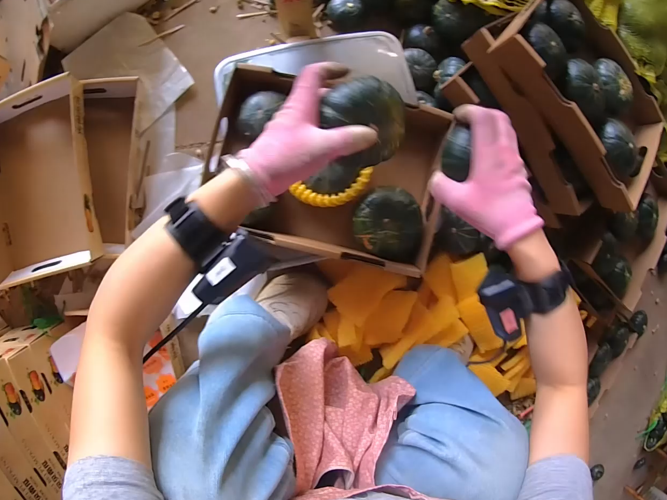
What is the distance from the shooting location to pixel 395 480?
289 mm

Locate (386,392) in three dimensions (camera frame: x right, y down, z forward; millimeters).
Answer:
(76, 204, 436)

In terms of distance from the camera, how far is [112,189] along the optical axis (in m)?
0.470

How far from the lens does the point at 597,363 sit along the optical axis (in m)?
0.632

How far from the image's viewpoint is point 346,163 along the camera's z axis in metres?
0.329

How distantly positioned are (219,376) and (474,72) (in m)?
0.519

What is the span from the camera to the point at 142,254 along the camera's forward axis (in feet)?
0.783

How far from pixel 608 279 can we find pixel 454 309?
329 mm

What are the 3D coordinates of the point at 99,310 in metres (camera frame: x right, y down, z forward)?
(-0.196, 0.052, 0.223)

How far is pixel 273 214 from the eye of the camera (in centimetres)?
45.5

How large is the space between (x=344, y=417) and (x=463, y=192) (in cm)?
33.2

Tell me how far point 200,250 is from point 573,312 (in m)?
0.364

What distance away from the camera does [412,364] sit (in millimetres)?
518

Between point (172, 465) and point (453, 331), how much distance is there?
50.7cm

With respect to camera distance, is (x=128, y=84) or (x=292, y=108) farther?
(x=128, y=84)

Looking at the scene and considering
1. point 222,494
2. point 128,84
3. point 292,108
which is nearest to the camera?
point 222,494

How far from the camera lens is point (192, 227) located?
25.4 cm

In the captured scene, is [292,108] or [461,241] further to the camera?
[461,241]

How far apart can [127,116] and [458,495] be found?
0.675m

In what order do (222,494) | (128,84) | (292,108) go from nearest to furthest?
(222,494) → (292,108) → (128,84)

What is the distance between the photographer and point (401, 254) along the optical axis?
1.391ft

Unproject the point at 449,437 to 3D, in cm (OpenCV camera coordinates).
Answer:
(11.8, 18.8, 27.7)
